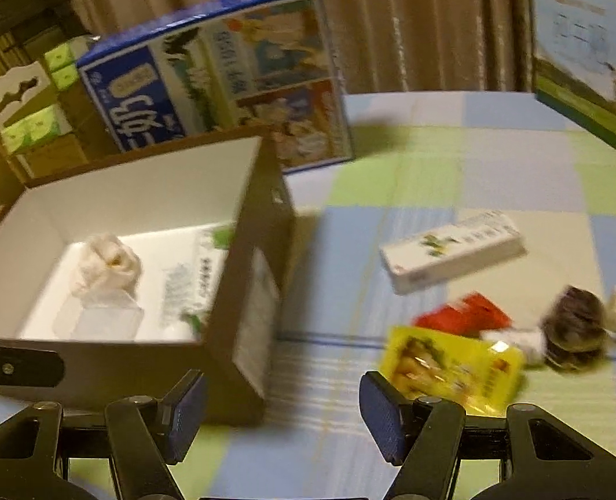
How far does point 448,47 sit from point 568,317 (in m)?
1.371

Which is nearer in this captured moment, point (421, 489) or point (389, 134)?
point (421, 489)

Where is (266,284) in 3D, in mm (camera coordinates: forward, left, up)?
(345, 33, -28)

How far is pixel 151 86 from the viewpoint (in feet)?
1.443

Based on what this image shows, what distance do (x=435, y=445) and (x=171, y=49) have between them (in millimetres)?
456

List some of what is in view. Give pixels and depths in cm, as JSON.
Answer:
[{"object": "yellow snack pouch", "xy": [453, 368], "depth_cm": 29.3}, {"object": "white-and-green carton", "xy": [453, 253], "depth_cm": 35.8}, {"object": "red packet", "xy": [464, 316], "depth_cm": 31.4}]

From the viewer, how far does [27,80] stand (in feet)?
4.126

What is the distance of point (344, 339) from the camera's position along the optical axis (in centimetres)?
35.3

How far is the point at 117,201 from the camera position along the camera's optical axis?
0.483m

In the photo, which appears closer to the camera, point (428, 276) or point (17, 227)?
point (428, 276)

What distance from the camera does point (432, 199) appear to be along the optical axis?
45.5 cm

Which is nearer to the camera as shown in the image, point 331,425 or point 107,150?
point 331,425

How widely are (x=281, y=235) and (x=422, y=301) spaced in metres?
0.144

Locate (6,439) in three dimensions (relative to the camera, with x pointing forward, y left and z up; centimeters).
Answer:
(6.4, 5.9, -3.7)

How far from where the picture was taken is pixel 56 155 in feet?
3.688

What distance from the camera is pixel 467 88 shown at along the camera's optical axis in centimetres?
141.6

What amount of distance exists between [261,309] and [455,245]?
0.176 meters

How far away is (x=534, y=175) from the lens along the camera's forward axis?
1.471ft
